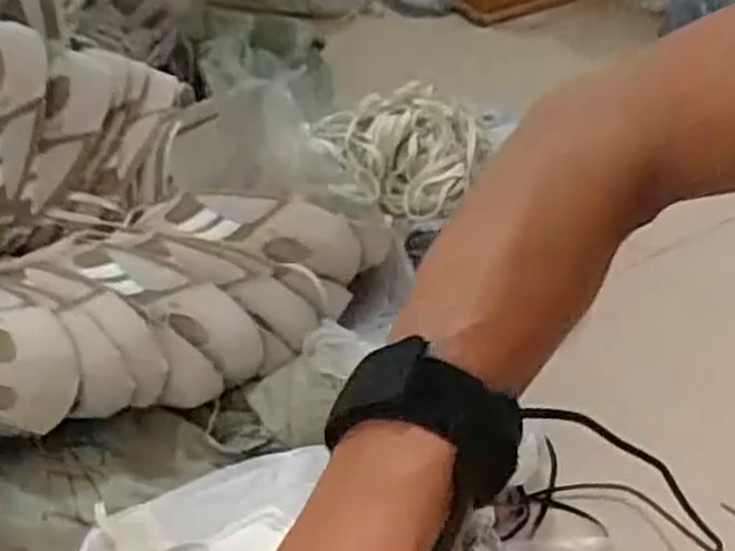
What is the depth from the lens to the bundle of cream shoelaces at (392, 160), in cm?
85.8
